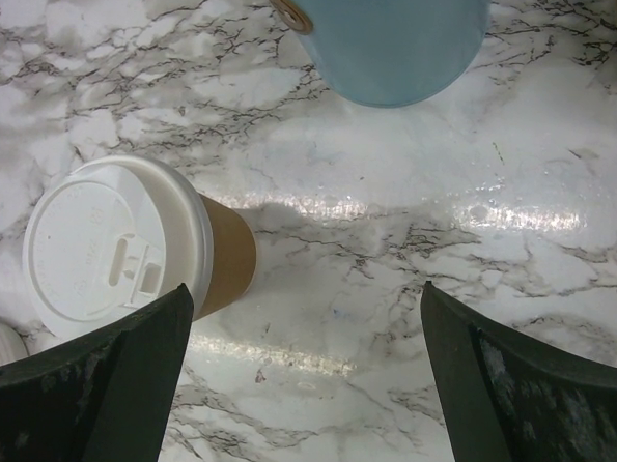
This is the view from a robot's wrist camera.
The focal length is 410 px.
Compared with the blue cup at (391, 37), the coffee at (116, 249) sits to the left in the photo.
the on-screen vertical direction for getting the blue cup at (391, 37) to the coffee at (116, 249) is down
